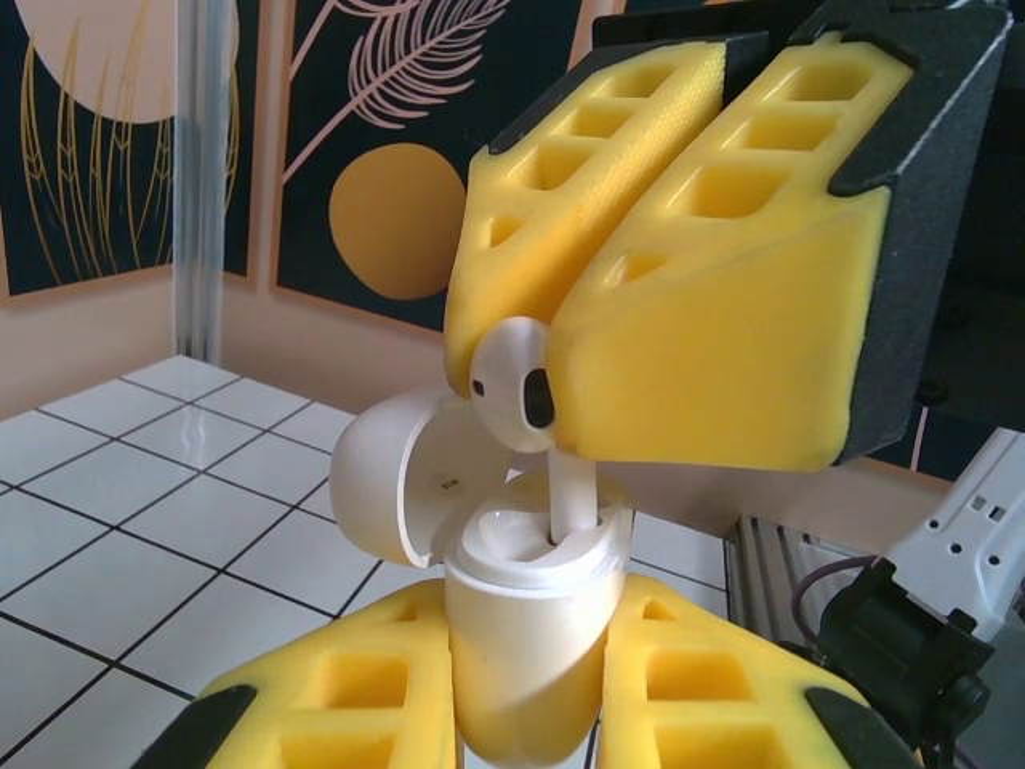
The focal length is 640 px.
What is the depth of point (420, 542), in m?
0.081
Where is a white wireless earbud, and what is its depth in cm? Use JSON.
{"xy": [510, 391], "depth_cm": 6.8}
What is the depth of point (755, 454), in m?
0.074
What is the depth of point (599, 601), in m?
0.074
